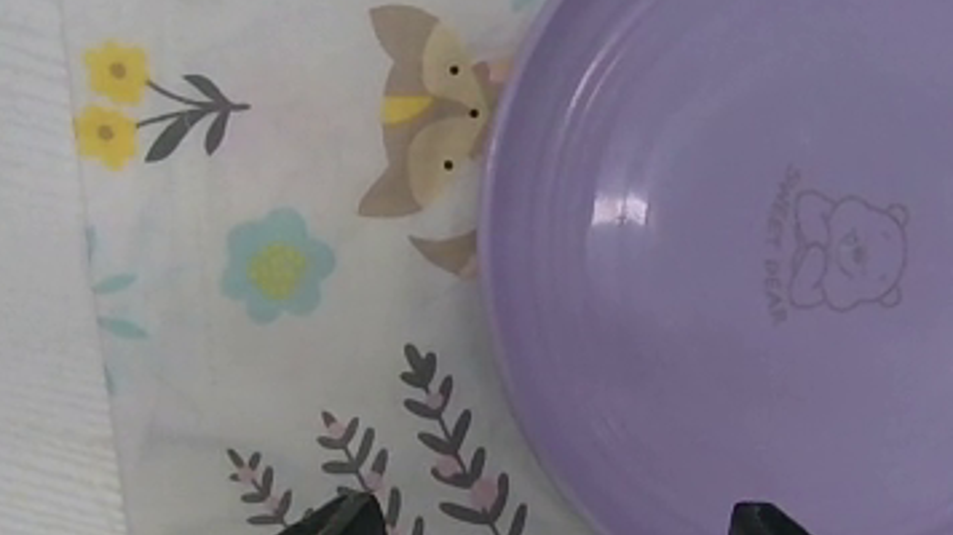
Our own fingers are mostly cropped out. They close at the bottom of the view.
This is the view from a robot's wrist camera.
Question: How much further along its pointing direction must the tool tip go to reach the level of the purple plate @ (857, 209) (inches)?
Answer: 5.2 inches

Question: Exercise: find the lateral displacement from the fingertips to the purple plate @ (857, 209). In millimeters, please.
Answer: 75 millimeters to the right

